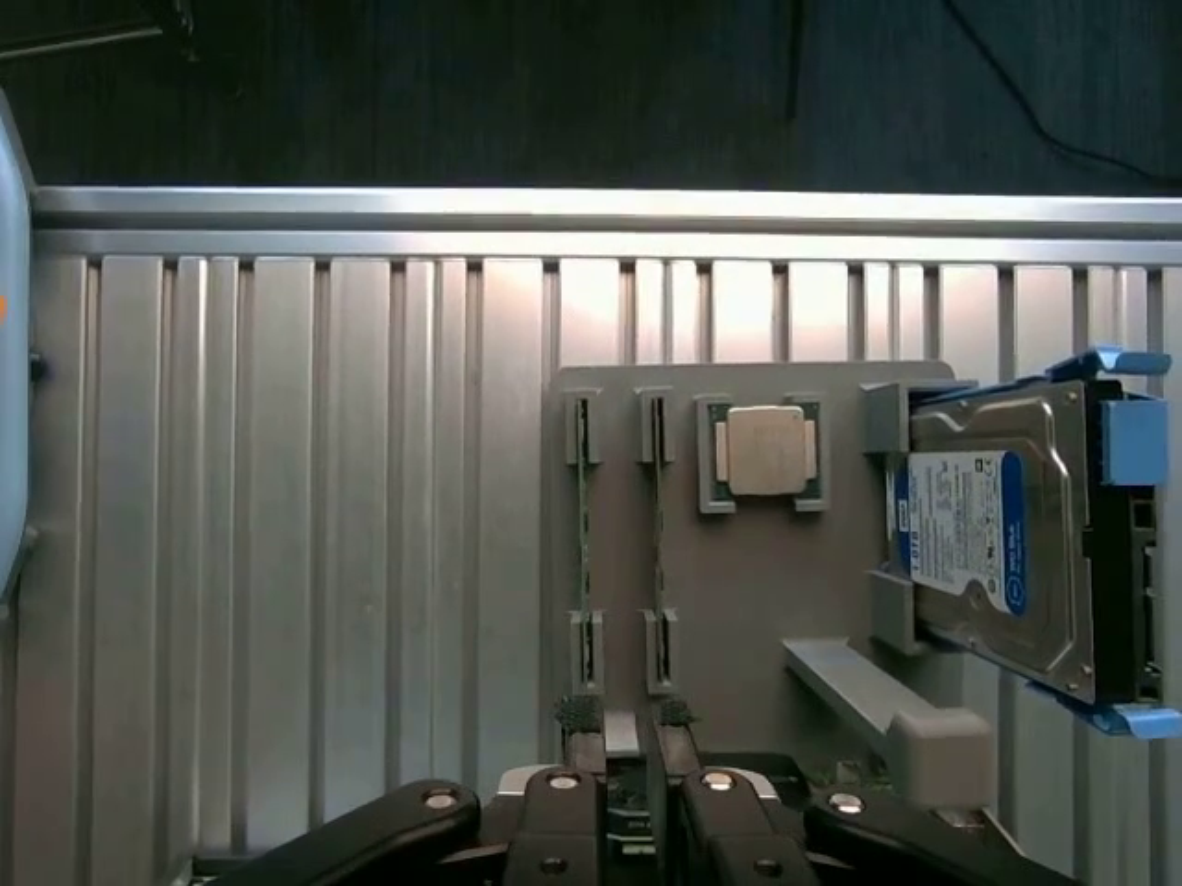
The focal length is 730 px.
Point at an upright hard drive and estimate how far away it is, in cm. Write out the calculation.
Position in the image: (989, 538)
Edges: (1023, 673), (1026, 385)
Size in the image = √((1026 - 1023)² + (673 - 385)²) = 288 px
Physical size ≈ 10.1 cm
Distance = focal length · physical size / size in the image = 730 · 10.1 / 288 = 25.6 cm
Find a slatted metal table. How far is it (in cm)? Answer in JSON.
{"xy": [276, 552], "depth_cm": 37.3}
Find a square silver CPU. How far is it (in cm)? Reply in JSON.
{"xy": [767, 451], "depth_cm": 35.6}
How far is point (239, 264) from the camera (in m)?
0.38
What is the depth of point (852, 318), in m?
0.38
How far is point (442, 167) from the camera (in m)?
1.22
